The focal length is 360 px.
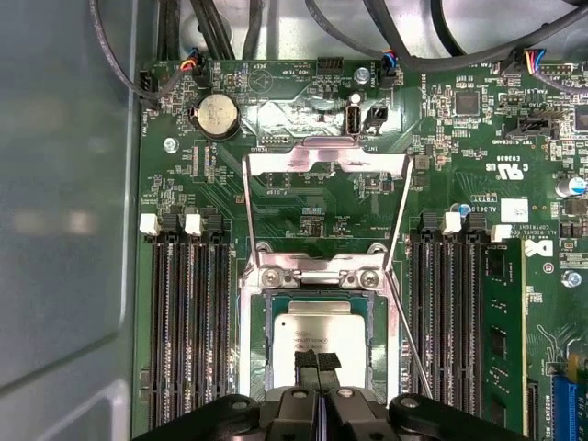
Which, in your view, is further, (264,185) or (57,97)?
(264,185)

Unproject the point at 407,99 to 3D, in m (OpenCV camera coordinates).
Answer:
(0.056, -0.062, 0.179)

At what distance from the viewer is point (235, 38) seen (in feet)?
0.656

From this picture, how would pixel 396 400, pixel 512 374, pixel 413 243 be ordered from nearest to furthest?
pixel 396 400
pixel 512 374
pixel 413 243

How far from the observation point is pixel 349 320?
0.167m

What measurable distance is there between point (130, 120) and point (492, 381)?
0.206 m

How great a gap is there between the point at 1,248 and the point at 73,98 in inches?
2.44

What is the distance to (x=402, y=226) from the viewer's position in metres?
0.175

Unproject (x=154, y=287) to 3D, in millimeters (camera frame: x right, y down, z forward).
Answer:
(-67, 30, 175)

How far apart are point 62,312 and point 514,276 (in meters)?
0.173

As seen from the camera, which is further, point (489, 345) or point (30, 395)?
point (489, 345)

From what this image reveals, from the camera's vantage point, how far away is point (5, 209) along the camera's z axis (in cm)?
10.4

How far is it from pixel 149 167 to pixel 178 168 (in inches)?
0.59

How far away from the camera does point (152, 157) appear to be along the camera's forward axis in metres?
0.181

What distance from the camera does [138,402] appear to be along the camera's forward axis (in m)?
0.175

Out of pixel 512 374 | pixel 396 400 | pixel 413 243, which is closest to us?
pixel 396 400

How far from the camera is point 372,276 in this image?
16.9 centimetres

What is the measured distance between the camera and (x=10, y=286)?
105 millimetres

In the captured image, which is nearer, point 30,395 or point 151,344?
point 30,395

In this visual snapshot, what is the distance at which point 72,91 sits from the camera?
0.132 m

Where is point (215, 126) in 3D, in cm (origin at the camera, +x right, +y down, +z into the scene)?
(-3.8, -4.8, 17.5)

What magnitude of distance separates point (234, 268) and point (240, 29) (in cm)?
13.2

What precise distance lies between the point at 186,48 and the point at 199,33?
0.035 ft
